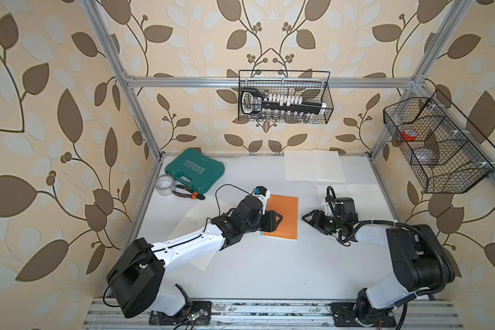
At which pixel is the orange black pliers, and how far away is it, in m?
(194, 195), 1.053 m
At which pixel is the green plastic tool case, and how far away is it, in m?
(191, 169), 1.106 m
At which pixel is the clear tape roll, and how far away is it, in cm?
(165, 184), 110.3 cm
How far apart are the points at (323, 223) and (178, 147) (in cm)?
83.2
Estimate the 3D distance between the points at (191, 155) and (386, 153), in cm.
101.4
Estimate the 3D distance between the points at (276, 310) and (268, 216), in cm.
32.9
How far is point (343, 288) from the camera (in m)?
0.820
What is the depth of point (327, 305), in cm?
78.1
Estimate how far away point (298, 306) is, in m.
0.774
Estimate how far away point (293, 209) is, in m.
1.010
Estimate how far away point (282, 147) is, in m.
1.237
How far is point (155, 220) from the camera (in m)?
0.984
